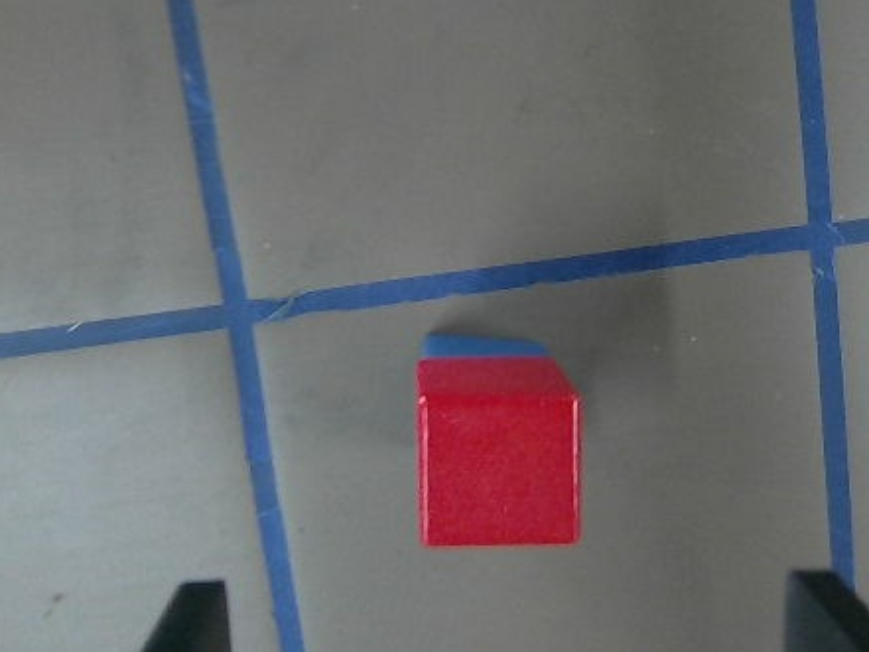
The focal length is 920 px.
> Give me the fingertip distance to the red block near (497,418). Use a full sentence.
The separation between the fingertips and the red block near (497,418) measures 4.6 inches.
